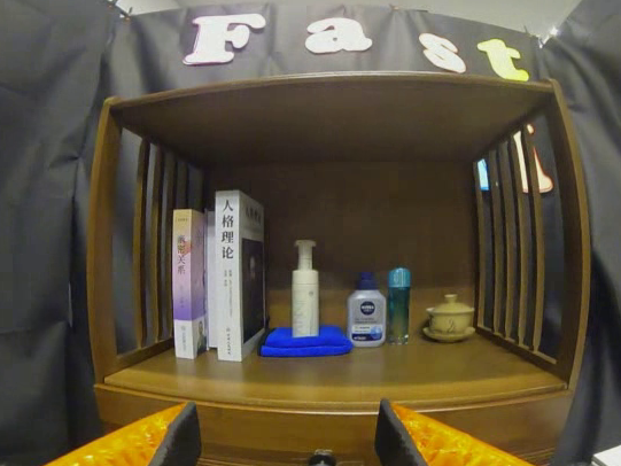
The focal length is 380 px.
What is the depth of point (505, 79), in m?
0.340
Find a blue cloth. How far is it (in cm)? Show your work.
Location: (331, 343)
Edge pixels: (261, 343), (348, 339)
Size in the image = sqrt((348 - 261)^2 + (343 - 339)^2) = 87 px
Physical size: about 12.8 cm
Depth = focal length * physical size / size in the image = 380 * 12.8 / 87 = 55.9 cm
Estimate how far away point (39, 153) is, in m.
0.822
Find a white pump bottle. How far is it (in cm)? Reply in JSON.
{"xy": [305, 277], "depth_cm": 60.3}
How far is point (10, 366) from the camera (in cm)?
67.7
